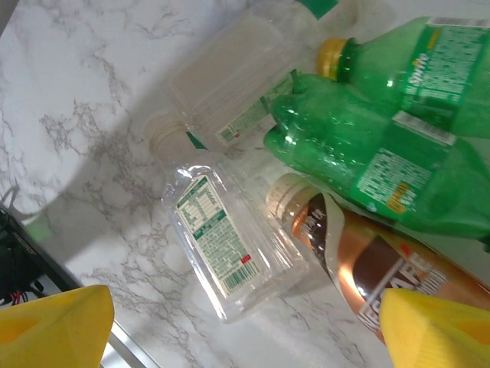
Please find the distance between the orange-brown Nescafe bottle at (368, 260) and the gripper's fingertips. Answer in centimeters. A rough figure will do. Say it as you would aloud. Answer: Nine centimetres.
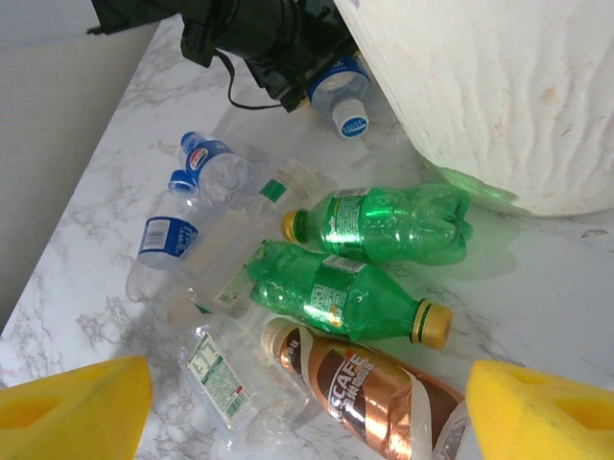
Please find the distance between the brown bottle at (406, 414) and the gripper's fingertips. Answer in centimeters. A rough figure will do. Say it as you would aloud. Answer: Fifteen centimetres.
